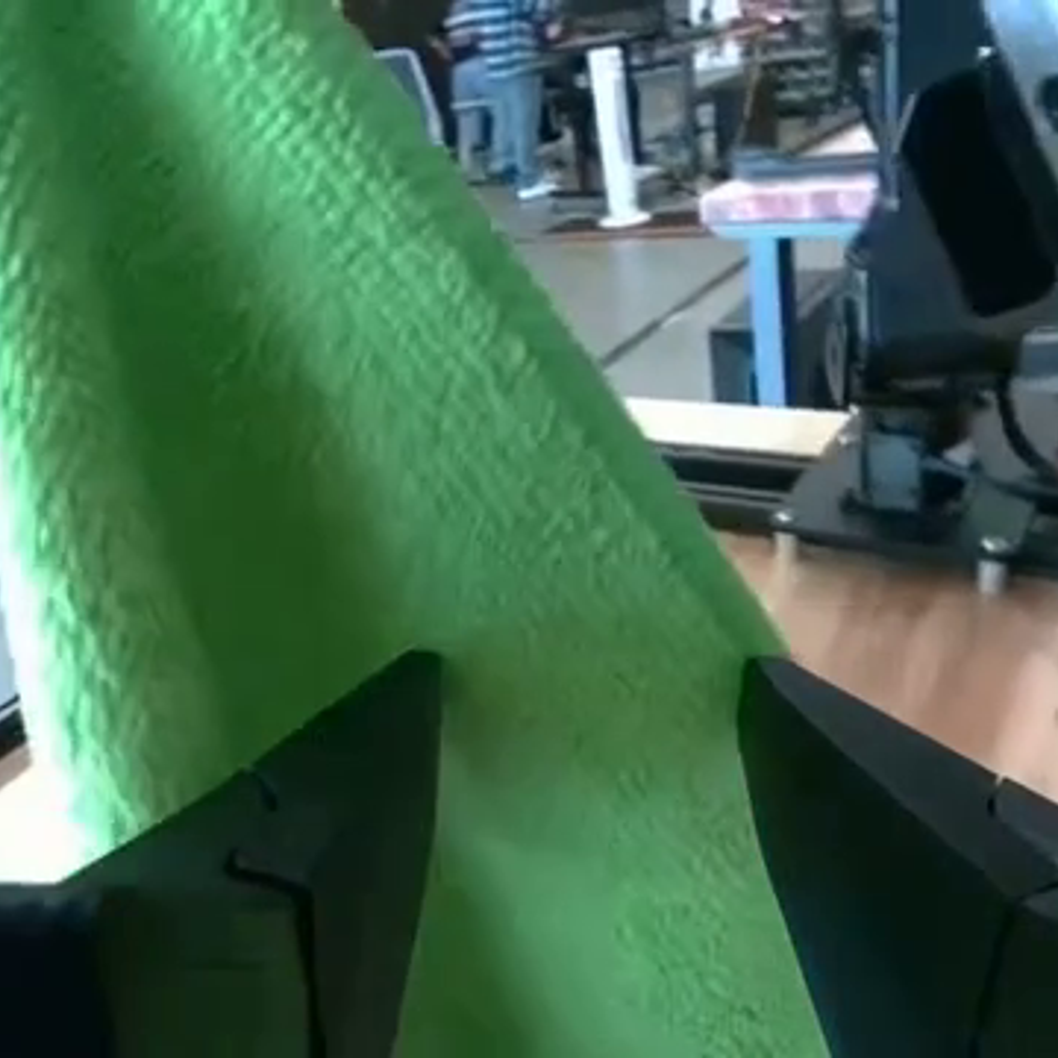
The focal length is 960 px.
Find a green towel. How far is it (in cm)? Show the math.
Location: (321, 471)
Edges: (1, 593), (666, 474)
Apparent span = √((666 − 1)² + (593 − 474)²) = 676 px
Real span ≈ 7.4 cm
Distance = focal length × real span / apparent span = 960 × 7.4 / 676 = 10.5 cm
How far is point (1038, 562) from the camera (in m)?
0.478
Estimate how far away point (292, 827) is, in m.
0.066
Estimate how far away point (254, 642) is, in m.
0.109
